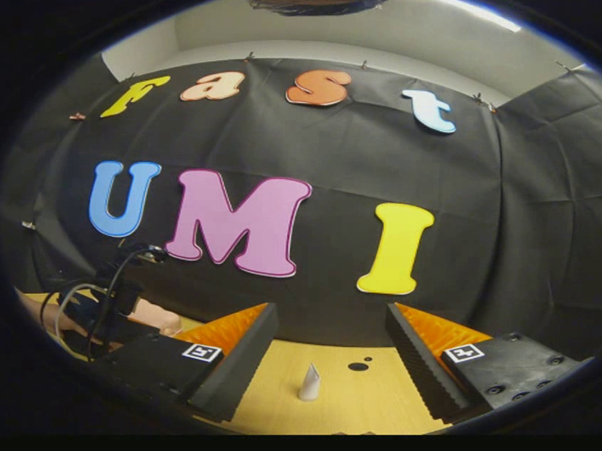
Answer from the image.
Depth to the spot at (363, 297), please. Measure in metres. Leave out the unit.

0.539

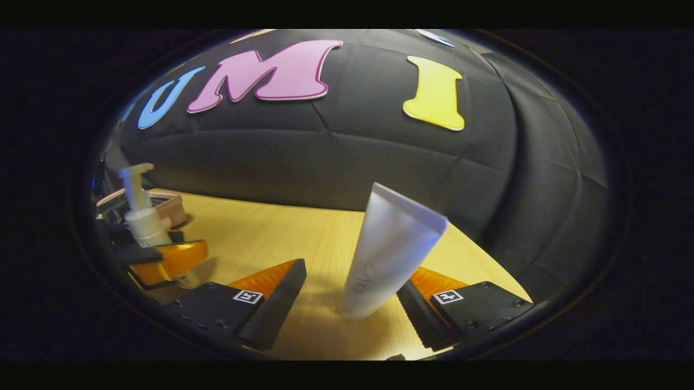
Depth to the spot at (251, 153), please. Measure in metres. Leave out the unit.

0.327

